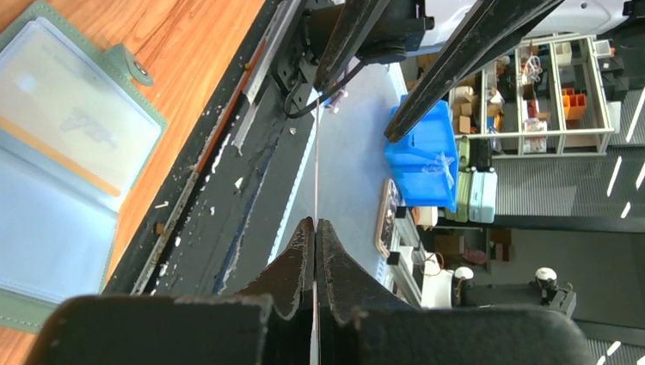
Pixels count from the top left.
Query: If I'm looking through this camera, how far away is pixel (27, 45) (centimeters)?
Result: I'd estimate 18 cm.
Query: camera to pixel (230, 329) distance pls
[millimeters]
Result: Maybe 32 mm.
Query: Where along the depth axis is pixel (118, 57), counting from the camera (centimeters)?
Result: 23 cm.
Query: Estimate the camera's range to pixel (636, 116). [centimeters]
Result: It's 407 cm away.
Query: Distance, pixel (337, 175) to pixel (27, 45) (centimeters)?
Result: Estimated: 41 cm.
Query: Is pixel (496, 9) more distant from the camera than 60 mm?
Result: yep
